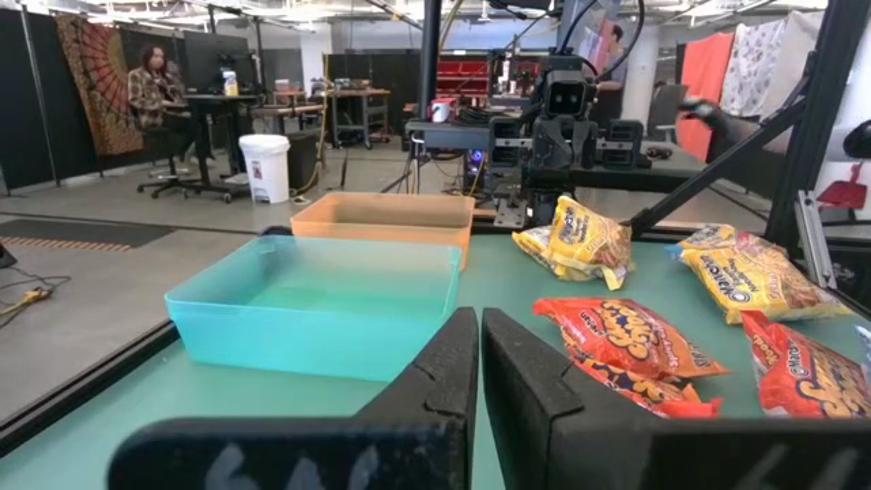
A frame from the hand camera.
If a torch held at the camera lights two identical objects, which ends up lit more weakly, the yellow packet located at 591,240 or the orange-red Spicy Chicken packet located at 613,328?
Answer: the yellow packet
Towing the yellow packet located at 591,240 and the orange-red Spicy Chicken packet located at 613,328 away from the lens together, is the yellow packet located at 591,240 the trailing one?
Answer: no
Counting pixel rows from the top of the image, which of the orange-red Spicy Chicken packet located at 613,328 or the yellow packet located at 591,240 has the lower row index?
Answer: the yellow packet
